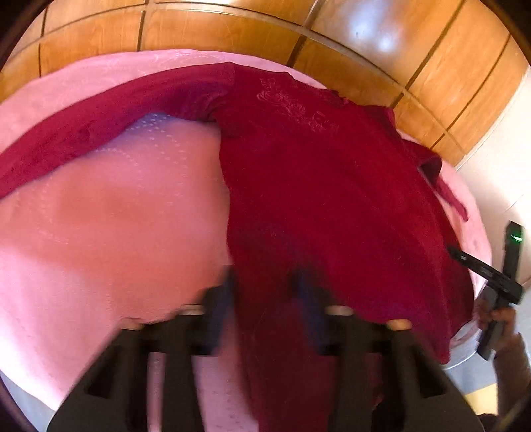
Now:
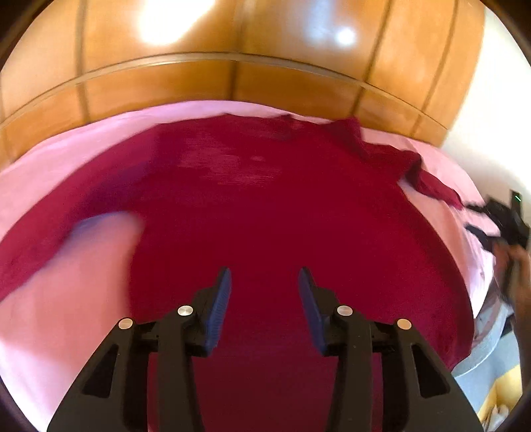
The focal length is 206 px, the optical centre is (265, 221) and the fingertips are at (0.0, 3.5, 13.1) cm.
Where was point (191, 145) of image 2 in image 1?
[265, 86]
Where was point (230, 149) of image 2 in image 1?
[297, 99]
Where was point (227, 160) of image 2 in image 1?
[296, 107]
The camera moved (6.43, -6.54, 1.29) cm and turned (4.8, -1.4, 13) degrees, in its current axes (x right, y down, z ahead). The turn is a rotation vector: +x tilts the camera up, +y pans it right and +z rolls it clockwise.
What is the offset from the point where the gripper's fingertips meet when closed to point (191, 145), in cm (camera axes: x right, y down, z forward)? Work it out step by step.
In image 1: (265, 86)
Lens distortion: large, but it mostly cancels out here
Without the rotation = (265, 86) rotated by (-4.8, 1.4, -13) degrees = (243, 112)
Disparity in x = 243 - 191 = 52 px
Pixels from centre = 243 - 265 = -22 px
Depth = (focal length * move right - pixels from centre * move ahead) / disparity = (206 * 6.43 - (-22) * 1.29) / 52 = (1324.58 - (-28.38)) / 52 = 1352.96 / 52 = 26.0 cm
Right of the camera ≈ -10.3 cm
Down from the camera ≈ -10.6 cm
From the fingertips = (right, down, depth) - fingertips = (-10.3, -10.6, 26.0) - (0.0, 3.5, 13.1) = (-10.3, -14.1, 12.9) cm
Between the fingers? no
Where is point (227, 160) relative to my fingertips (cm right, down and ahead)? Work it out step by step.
In image 1: (296, 107)
Lens distortion: large, but it mostly cancels out here
Without the rotation = (296, 107) rotated by (-4.8, 1.4, -13) degrees = (276, 124)
Disparity in x = 276 - 227 = 49 px
Pixels from centre = 276 - 265 = 11 px
Depth = (focal length * move right - pixels from centre * move ahead) / disparity = (206 * 6.43 - 11 * 1.29) / 49 = (1324.58 - 14.19) / 49 = 1310.39 / 49 = 26.7 cm
Right of the camera ≈ -5.2 cm
Down from the camera ≈ -8.3 cm
From the fingertips = (right, down, depth) - fingertips = (-5.2, -8.3, 26.7) - (0.0, 3.5, 13.1) = (-5.2, -11.8, 13.6) cm
Between the fingers? no
